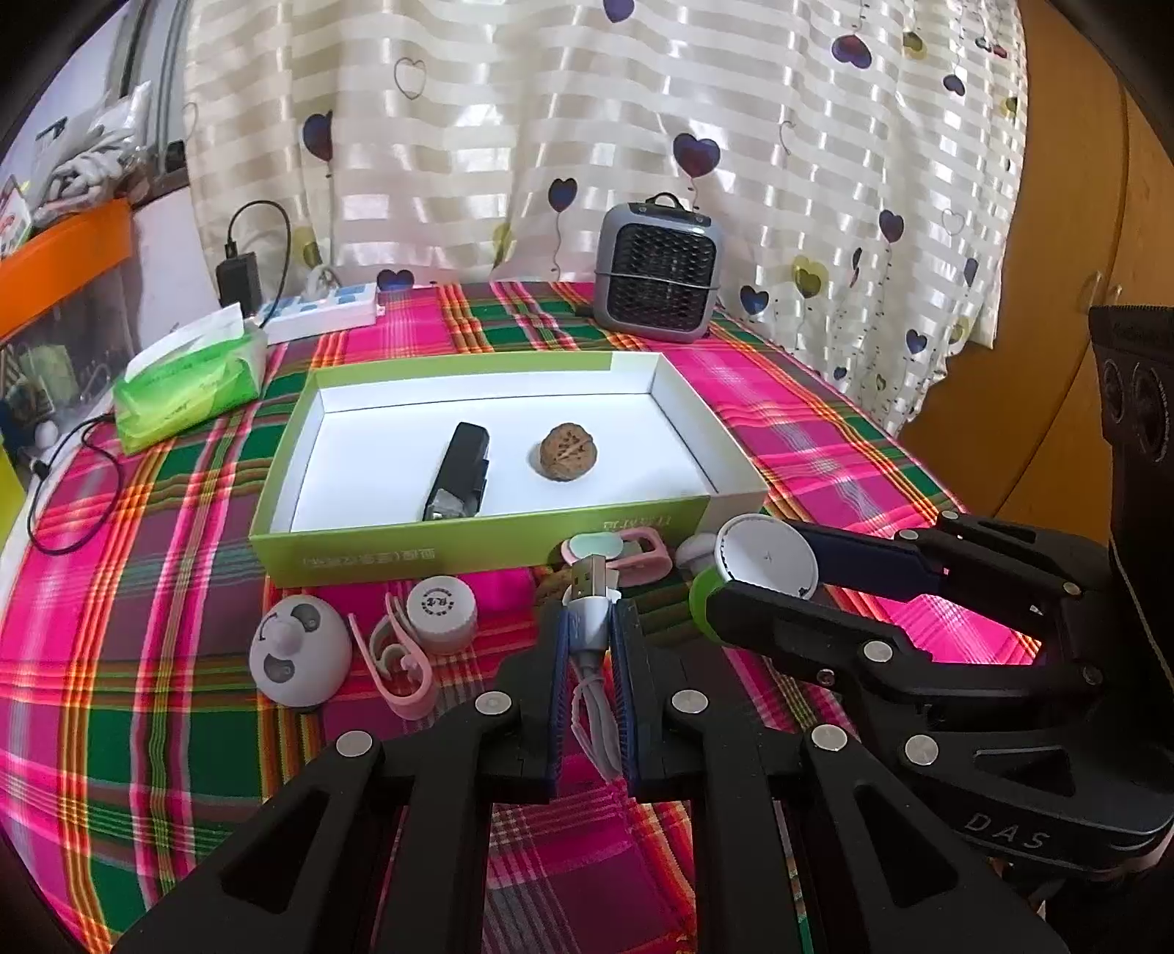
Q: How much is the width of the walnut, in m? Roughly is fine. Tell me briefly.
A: 0.03 metres or so.
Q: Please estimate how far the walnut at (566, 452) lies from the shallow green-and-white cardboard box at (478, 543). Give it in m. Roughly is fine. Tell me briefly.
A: Approximately 0.07 metres.
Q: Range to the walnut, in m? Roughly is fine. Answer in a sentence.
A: That's 0.23 metres.
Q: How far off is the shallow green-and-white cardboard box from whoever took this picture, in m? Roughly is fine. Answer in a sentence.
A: I'd estimate 0.18 metres.
